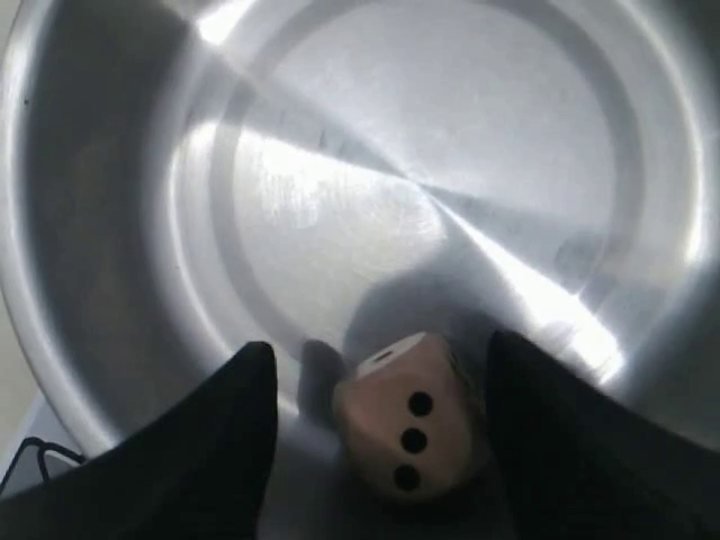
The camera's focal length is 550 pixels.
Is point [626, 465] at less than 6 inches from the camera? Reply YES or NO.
YES.
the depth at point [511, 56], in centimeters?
14.7 centimeters.
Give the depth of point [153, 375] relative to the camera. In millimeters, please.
137 millimeters.
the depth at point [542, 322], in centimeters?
14.4 centimeters.
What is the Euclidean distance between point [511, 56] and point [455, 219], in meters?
0.045 meters.
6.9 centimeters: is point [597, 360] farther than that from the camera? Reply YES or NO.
YES.
